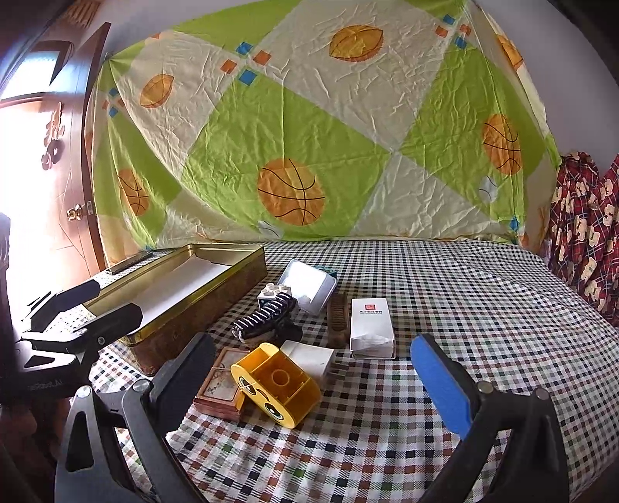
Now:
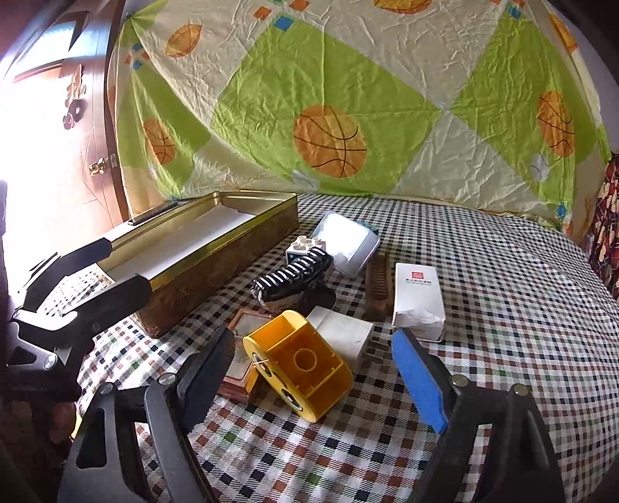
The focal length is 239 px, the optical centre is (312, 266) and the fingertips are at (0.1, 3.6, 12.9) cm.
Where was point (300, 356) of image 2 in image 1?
[276, 375]
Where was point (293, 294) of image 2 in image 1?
[266, 332]
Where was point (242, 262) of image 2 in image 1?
[220, 309]
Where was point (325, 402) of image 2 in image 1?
[301, 412]
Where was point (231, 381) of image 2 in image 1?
[223, 402]
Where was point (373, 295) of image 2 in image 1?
[333, 328]
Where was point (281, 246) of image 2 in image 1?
[252, 293]
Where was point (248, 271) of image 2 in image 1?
[226, 316]
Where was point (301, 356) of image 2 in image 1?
[277, 375]
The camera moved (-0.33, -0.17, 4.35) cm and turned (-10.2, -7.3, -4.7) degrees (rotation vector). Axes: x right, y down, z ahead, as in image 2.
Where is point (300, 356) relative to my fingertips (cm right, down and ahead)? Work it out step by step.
In image 1: (276, 375)
Lens distortion: too large to triangulate
Depth by eye: about 11.6 cm
Right of the camera: about -0.6 cm
Down from the camera: about 4.6 cm
From the fingertips = (right, down, depth) - fingertips = (-0.6, 4.6, 11.6) - (0.1, 3.6, 12.9) = (-0.7, 1.0, -1.3) cm
Is that point where the fingertips would close? yes
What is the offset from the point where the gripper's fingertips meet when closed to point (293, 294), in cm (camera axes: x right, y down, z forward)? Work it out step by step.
In image 1: (266, 332)
Lens distortion: small
Without the rotation = (266, 332) rotated by (10.2, 7.3, 4.7) degrees = (295, 285)
Parallax in y = 285 - 294 = -9 px, too small to triangulate
Depth by eye: about 18.2 cm
Right of the camera = (x - centre x) * depth / focal length = (293 - 312) * 18.2 / 239 = -1.4 cm
Down from the camera = (y - centre y) * depth / focal length = (294 - 266) * 18.2 / 239 = 2.1 cm
From the fingertips = (right, down, depth) - fingertips = (-1.4, 2.1, 18.2) - (0.1, 3.6, 12.9) = (-1.5, -1.5, 5.3) cm
Is that point where the fingertips would close? no
